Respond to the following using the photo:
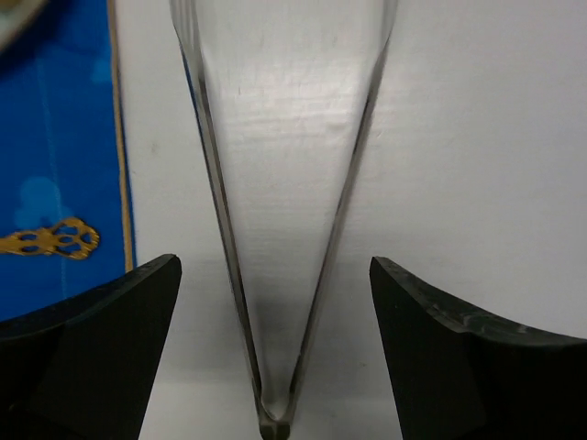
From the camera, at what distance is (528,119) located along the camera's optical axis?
189 millimetres

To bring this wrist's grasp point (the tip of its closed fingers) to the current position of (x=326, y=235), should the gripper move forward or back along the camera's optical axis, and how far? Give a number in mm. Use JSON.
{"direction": "forward", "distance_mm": 55}

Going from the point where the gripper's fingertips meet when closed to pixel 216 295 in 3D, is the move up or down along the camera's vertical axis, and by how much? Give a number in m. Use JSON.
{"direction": "down", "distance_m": 0.026}

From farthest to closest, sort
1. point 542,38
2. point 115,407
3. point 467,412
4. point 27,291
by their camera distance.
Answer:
point 27,291 > point 542,38 > point 115,407 > point 467,412

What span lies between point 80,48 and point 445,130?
8.00 inches

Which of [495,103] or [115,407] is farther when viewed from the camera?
[495,103]

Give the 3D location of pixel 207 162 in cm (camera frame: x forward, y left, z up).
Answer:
(20.3, 4.4, 3.4)

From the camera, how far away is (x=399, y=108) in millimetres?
192

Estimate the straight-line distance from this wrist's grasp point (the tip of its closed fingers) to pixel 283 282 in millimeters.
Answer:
63

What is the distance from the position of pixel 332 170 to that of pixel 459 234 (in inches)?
3.11

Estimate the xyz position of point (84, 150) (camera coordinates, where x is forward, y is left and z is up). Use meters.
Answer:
(0.204, 0.115, 0.041)

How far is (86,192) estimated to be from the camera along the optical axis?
208 mm

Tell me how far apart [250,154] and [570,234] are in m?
0.182

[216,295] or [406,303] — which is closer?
[406,303]

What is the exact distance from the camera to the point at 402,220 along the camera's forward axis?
201 millimetres

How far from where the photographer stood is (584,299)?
0.200 m

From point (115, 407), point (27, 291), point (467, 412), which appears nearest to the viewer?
point (467, 412)

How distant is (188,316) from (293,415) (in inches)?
3.53

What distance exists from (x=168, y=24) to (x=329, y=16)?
87 millimetres

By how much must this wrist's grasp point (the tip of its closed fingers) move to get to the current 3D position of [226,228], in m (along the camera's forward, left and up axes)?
(0.058, 0.029, 0.014)

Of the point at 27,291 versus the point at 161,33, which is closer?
the point at 161,33

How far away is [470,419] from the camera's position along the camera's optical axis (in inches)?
2.79

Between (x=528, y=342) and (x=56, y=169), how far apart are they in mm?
233

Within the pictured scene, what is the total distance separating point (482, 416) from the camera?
0.067 m

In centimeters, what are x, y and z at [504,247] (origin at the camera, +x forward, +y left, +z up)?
(19.9, -12.2, -1.3)

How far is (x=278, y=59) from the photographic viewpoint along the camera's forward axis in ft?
0.632

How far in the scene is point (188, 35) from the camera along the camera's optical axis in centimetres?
19.4
